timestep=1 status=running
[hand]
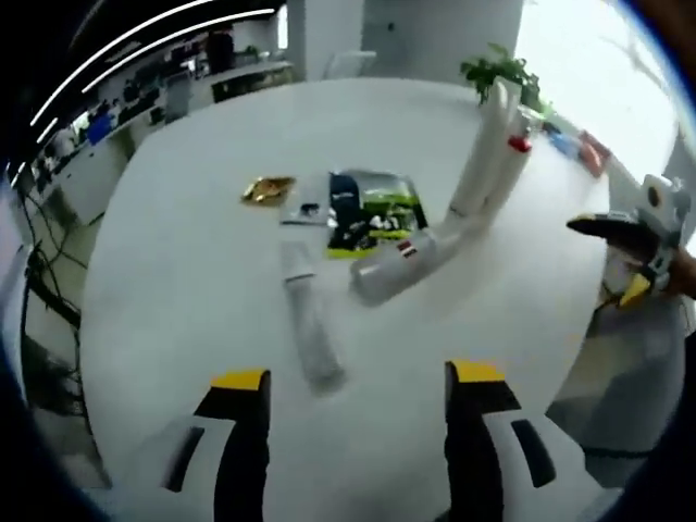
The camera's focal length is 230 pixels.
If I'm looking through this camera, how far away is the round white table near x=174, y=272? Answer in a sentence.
The camera is 0.213 m from the round white table near x=174, y=272.
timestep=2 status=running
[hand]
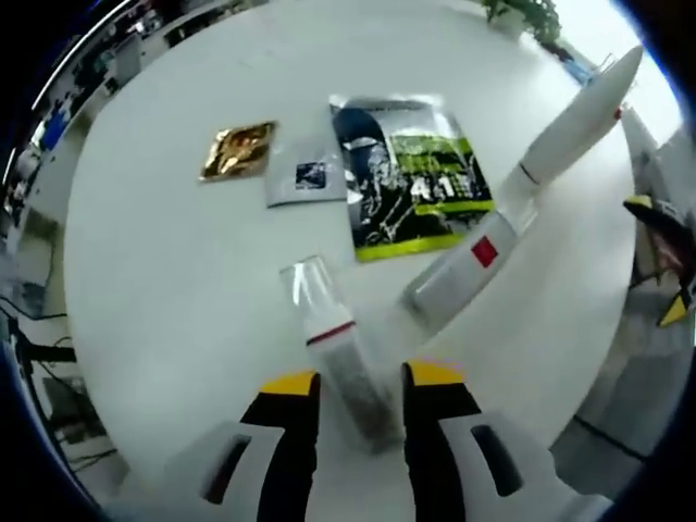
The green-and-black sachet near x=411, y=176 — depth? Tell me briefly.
Maybe 0.161 m.
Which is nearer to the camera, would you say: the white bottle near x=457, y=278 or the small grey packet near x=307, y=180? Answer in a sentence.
I'd say the white bottle.
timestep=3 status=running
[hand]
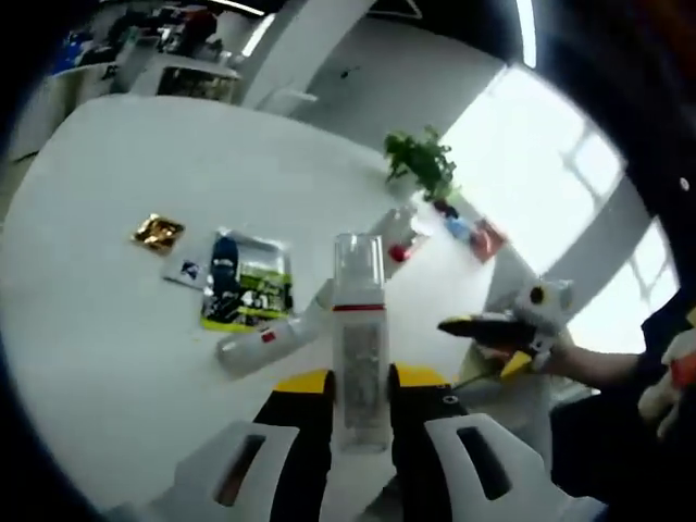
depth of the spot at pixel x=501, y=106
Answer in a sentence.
It's roughly 1.670 m from the lens.
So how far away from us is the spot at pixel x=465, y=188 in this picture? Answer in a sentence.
It's roughly 2.138 m from the lens.
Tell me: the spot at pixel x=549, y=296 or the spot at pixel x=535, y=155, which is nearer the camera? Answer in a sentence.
It looks like the spot at pixel x=549, y=296 is nearer.
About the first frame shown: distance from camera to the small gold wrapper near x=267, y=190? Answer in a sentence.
It's roughly 0.295 m from the lens.
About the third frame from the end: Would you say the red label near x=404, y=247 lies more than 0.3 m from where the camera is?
no
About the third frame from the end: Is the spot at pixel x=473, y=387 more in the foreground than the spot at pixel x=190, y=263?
yes
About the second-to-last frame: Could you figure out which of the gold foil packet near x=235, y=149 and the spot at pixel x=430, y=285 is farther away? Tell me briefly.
Farther: the gold foil packet near x=235, y=149
